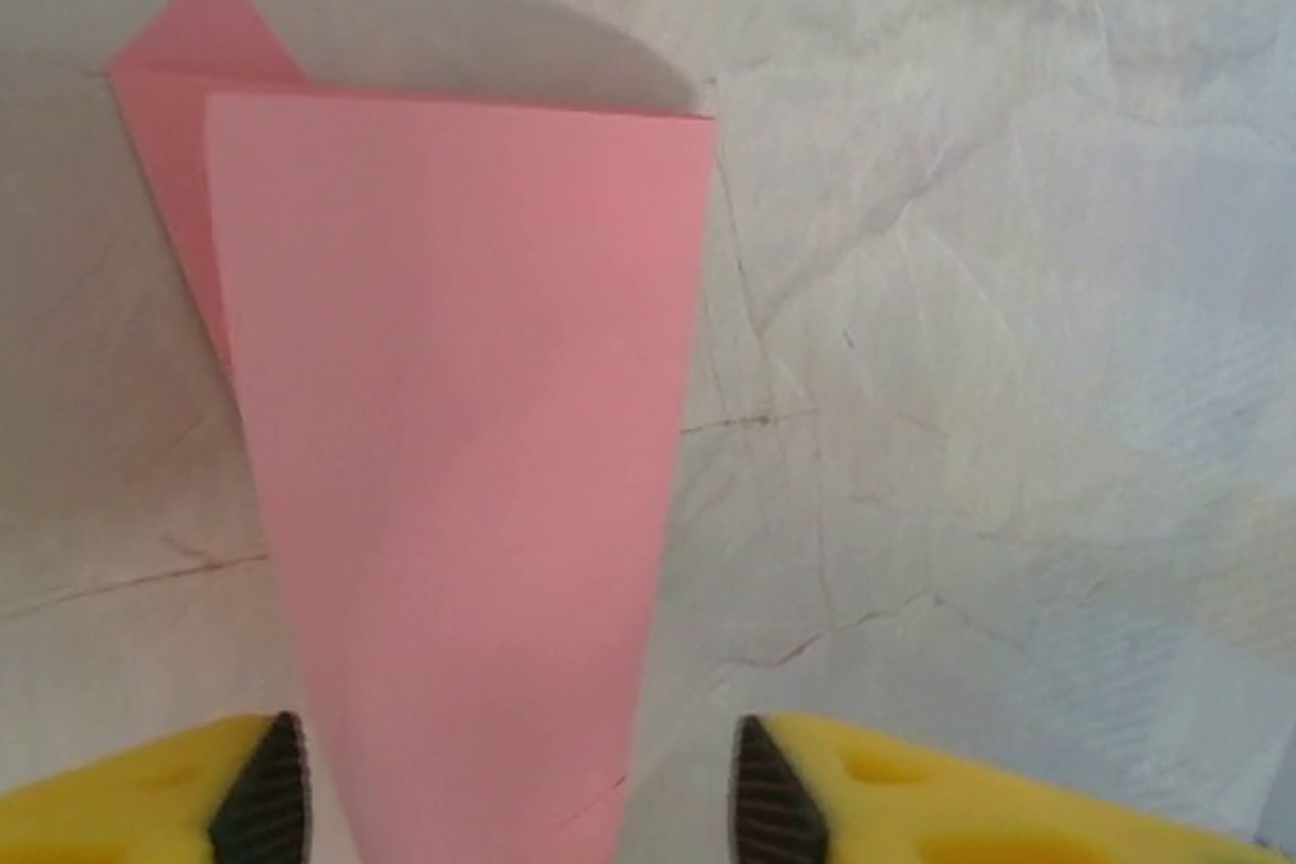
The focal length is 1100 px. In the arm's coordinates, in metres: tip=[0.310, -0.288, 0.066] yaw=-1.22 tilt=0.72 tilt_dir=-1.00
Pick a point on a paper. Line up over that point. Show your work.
Paper: at (458, 282)
Where the gripper would land: (252, 572)
Error right in the image ≈ 0.028 m
Error up in the image ≈ 0.030 m
Image right, in the arm's axes = (cos(yaw), sin(yaw)) = (cos(-1.22), sin(-1.22)) = (0.344, -0.939)
Image up, in the arm's axes = (-sin(yaw), cos(yaw)) = (0.939, 0.344)
Move = error right × image right + error up × image up = 0.028 × (0.344, -0.939) + 0.030 × (0.939, 0.344) = (0.038, -0.016) m
New position = tip + move = (0.310, -0.288) + (0.038, -0.016) = (0.348, -0.304) m
Distance to move = √(0.038² + (-0.016)²) = 0.041 m
Lined up before the move (within 0.02 m)? 0.041 ≥ 0.02, so no
